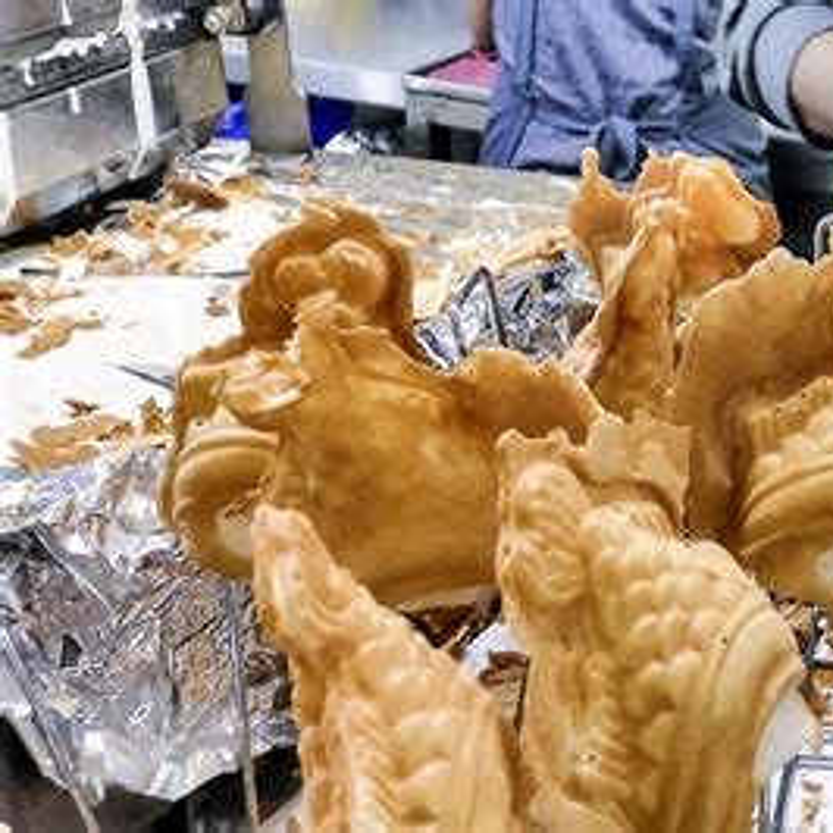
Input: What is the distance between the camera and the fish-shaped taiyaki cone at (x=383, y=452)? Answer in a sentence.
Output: The depth is 80.8cm.
